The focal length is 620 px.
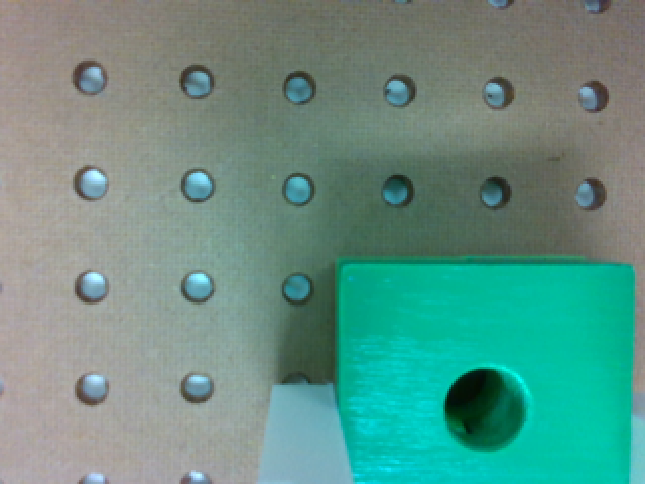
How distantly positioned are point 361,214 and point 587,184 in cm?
6.0

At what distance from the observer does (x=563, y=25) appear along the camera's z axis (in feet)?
0.524

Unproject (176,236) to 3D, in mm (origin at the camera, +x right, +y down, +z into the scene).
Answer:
(-36, -1, 153)

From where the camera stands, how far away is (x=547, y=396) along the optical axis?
0.414 feet

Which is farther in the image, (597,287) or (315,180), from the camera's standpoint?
(315,180)

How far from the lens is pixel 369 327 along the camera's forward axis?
126mm

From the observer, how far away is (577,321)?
0.126m

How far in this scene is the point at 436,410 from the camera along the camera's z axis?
0.126 meters

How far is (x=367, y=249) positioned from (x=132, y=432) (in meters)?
0.074

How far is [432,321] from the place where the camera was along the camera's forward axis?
126 millimetres

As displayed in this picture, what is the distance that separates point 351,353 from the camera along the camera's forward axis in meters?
0.126

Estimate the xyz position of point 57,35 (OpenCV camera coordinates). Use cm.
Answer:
(-6.3, -4.9, 14.8)

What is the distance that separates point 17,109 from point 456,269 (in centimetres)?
10.9

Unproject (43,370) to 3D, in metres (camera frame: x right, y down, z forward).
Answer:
(-0.068, 0.032, 0.152)

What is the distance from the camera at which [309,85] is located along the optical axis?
15.6cm

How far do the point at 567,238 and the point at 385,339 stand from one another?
6.6 cm

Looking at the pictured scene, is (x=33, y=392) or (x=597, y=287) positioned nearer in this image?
(x=597, y=287)

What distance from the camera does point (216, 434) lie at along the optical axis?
15.6 cm

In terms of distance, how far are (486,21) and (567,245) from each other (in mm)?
61

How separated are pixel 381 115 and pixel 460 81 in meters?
0.022

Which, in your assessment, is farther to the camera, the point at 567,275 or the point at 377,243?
the point at 377,243
